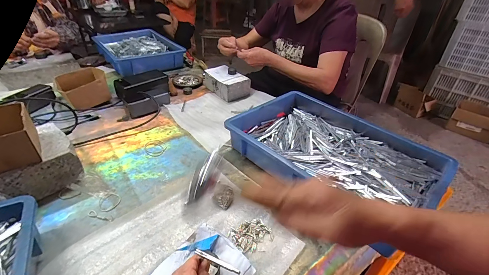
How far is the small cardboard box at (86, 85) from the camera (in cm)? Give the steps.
Opposite edges: (56, 90), (105, 74)
Physical size ≈ 16.3 cm
Size in pixels = √((105 - 56)² + (90 - 74)²) = 52 px
Focal length ≈ 250 px
Distance = focal length · physical size / size in pixels = 250 · 16.3 / 52 = 78.4 cm
